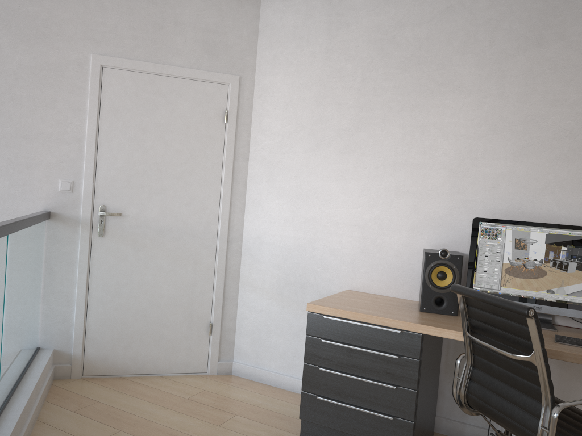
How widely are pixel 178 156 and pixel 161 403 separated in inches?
62.9

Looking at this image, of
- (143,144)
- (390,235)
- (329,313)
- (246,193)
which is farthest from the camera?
(246,193)

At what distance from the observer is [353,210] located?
3227mm

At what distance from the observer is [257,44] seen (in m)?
3.57

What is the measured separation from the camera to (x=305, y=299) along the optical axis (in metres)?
3.38

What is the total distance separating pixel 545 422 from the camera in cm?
181

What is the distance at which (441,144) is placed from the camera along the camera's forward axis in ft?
9.74

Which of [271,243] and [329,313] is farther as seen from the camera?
[271,243]

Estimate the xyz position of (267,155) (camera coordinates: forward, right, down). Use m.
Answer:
(3.53, -0.17, -0.44)

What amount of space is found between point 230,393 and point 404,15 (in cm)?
264

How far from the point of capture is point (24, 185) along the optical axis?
3188 millimetres

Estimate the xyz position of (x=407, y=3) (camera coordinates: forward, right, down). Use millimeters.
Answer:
(3068, 707, -1309)

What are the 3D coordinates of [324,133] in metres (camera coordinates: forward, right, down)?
(3.32, 0.22, -0.56)

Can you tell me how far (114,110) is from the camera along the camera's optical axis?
131 inches

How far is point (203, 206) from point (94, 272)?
0.84 metres

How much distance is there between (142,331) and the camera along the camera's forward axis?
3454mm

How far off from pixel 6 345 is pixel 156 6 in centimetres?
228

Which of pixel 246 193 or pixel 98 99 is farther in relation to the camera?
pixel 246 193

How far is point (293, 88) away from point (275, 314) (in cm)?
156

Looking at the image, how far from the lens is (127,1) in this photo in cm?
330

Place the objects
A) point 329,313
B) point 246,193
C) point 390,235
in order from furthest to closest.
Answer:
1. point 246,193
2. point 390,235
3. point 329,313

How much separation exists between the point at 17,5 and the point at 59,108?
66 cm

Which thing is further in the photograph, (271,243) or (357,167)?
(271,243)
